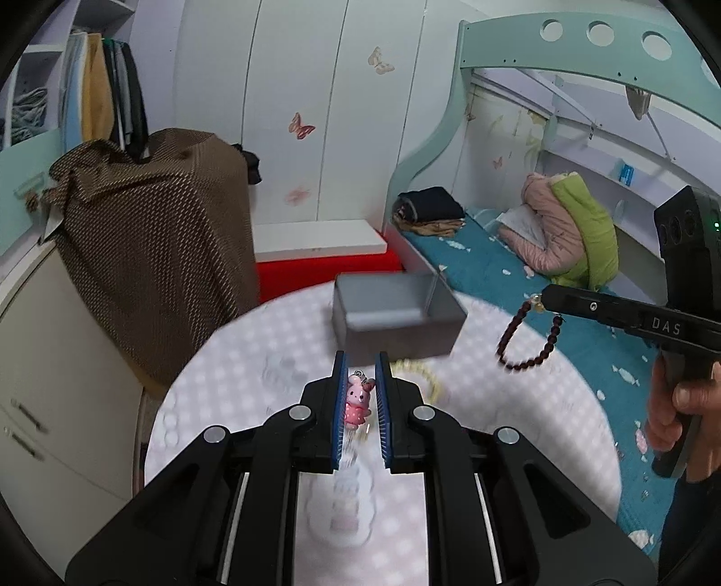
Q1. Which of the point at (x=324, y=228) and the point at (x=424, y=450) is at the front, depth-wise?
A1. That's the point at (x=424, y=450).

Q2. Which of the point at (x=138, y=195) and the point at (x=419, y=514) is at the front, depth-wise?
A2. That's the point at (x=419, y=514).

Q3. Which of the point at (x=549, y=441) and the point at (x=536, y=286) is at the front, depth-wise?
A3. That's the point at (x=549, y=441).

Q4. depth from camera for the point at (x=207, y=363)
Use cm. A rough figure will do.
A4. Roughly 28 centimeters from the viewpoint.

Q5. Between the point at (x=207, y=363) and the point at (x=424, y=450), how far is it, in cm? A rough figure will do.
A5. Just about 30 centimeters.

